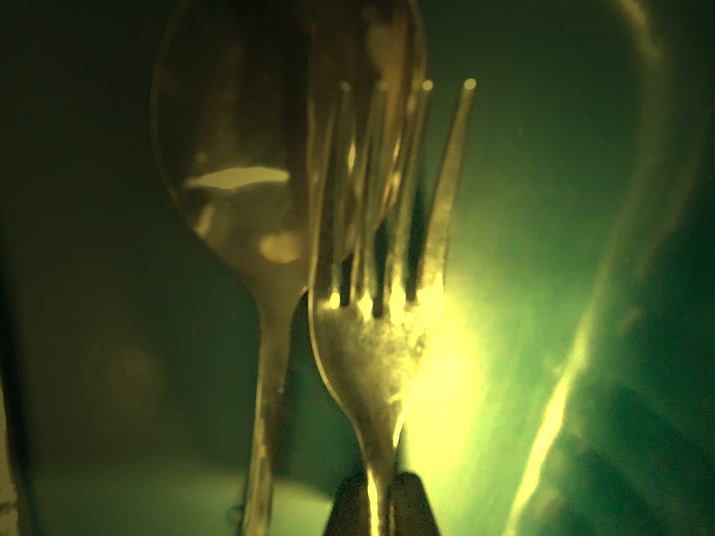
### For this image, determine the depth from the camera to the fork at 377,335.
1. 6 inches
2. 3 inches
2

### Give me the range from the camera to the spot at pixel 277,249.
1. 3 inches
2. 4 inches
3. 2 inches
1

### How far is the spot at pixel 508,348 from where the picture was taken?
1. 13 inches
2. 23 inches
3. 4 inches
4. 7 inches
3

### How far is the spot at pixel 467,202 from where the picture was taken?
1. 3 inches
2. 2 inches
1

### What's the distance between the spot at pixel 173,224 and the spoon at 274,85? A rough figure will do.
1 inch

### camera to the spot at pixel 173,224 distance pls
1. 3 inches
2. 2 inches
1

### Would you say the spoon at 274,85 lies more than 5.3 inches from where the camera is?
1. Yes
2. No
2

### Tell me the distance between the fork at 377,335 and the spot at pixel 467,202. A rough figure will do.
1 inch

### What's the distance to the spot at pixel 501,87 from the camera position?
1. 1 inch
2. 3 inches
2

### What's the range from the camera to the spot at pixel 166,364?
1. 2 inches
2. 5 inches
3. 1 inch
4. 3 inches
4

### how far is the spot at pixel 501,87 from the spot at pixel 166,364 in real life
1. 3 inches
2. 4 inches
1

